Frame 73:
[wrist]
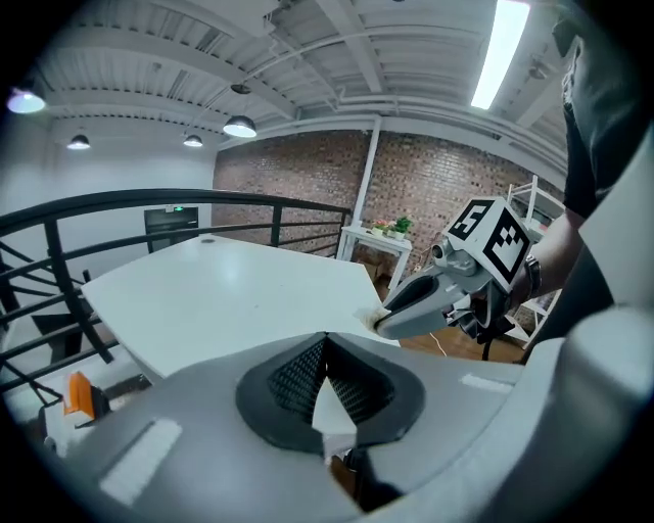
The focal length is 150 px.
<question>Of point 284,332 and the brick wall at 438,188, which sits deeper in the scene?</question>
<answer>the brick wall at 438,188</answer>
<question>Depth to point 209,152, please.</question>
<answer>3.70m</answer>
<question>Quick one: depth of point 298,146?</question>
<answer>2.71m</answer>
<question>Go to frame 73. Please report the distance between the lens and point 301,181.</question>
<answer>2.85m</answer>
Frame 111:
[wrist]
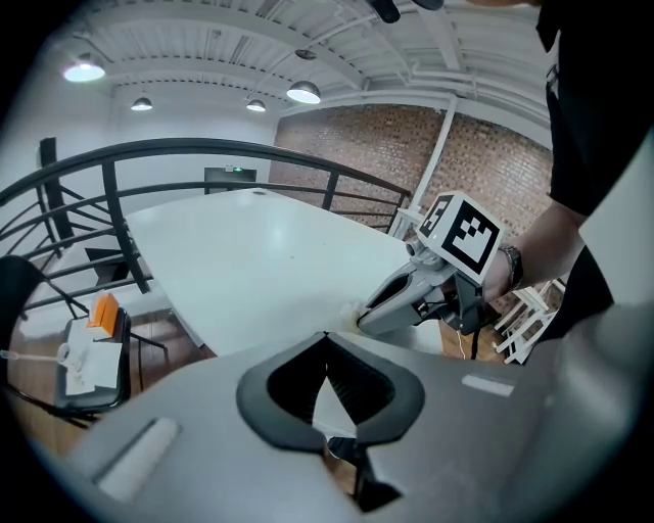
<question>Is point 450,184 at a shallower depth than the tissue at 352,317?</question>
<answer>nope</answer>
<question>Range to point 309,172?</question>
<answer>3.81m</answer>
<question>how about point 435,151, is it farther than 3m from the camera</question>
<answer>nope</answer>
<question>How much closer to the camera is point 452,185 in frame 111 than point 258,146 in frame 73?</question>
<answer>1.56m</answer>
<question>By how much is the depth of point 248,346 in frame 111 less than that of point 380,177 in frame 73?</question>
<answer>2.03m</answer>
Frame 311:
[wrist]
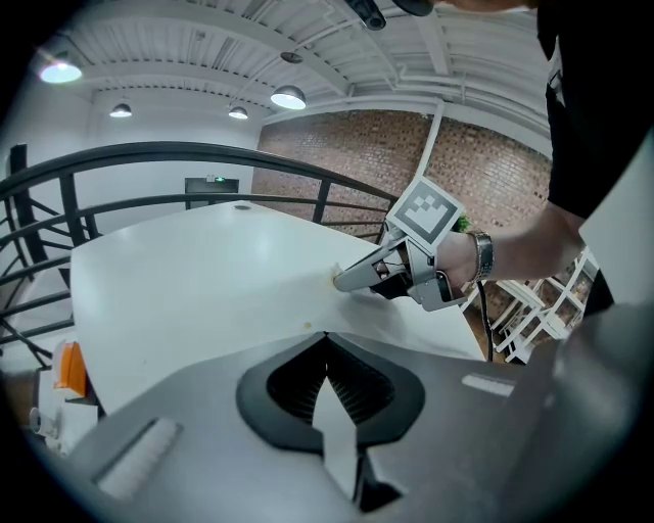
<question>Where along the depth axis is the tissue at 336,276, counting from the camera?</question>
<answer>0.24m</answer>
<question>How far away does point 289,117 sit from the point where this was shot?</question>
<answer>3.29m</answer>
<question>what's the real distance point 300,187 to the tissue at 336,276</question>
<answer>3.89m</answer>
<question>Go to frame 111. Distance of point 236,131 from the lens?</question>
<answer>3.45m</answer>
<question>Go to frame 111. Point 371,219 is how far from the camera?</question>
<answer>2.73m</answer>
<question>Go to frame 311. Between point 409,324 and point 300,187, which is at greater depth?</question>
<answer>point 300,187</answer>
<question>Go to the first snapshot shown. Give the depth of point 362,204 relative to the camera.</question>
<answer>2.31m</answer>
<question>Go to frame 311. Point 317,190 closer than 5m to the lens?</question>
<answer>yep</answer>
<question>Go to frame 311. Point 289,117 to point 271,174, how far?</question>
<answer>1.74m</answer>
